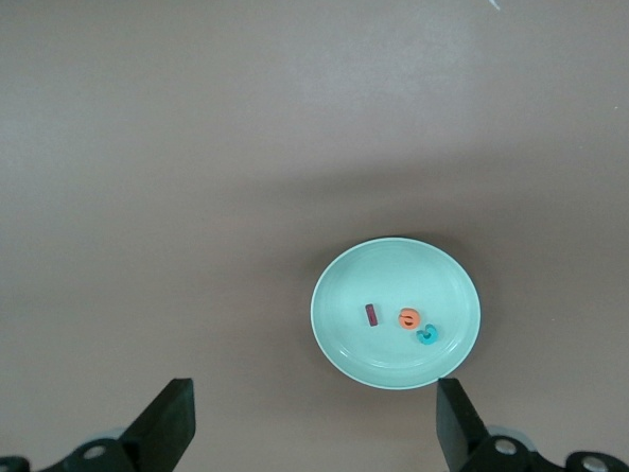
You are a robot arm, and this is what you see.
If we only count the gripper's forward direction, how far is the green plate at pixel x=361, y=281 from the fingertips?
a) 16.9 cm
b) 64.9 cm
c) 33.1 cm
c)
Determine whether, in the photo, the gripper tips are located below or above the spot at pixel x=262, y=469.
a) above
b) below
a)
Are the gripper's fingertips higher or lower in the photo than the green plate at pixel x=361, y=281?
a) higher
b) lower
b)
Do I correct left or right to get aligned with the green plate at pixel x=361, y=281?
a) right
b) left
a)
